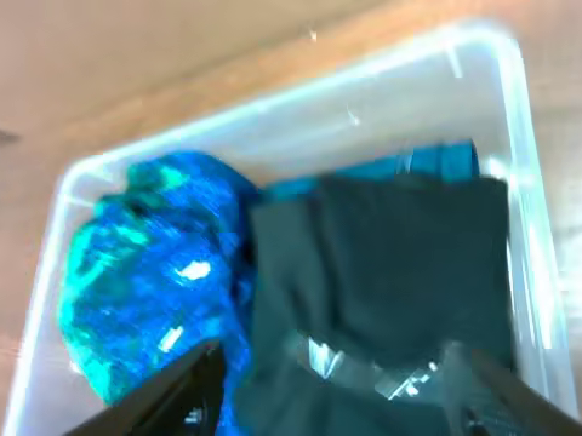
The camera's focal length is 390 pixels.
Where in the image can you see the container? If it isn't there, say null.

(x=534, y=230)

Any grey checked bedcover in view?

No.

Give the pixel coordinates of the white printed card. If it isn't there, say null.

null

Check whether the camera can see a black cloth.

Yes.

